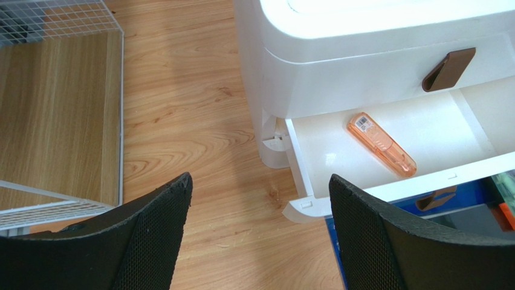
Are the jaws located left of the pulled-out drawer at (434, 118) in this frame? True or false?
True
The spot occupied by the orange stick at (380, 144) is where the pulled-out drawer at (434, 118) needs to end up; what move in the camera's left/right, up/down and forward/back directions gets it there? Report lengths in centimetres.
7.6 centimeters left, 3.1 centimeters down, 2.6 centimeters back
